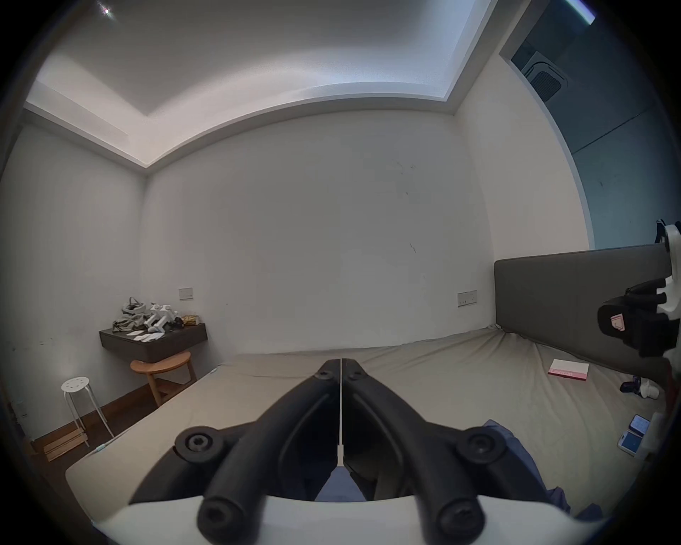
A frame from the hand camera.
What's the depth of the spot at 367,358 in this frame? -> approximately 1.12 meters
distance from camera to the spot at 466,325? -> approximately 1.26 meters
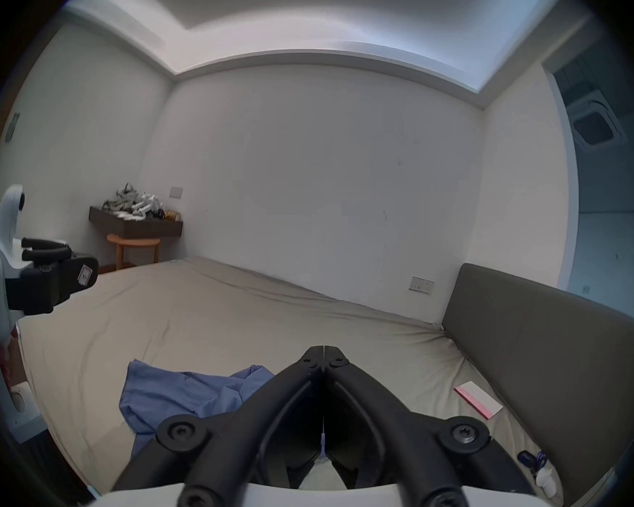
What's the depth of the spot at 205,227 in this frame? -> approximately 1.54 meters
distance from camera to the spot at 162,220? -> approximately 1.38 meters
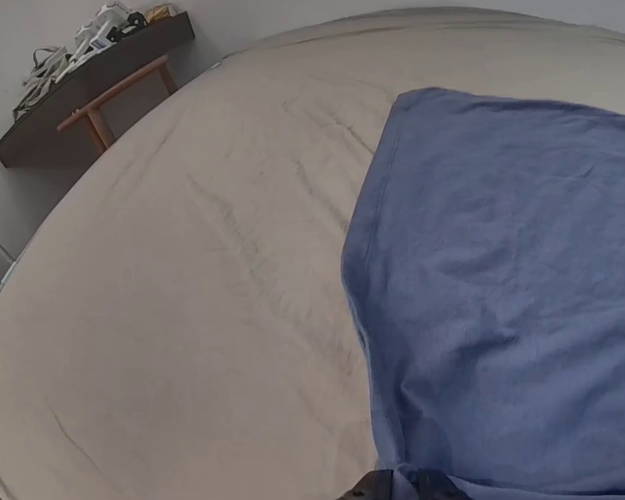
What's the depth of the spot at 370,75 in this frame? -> approximately 0.54 meters
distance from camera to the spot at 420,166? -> approximately 0.30 meters
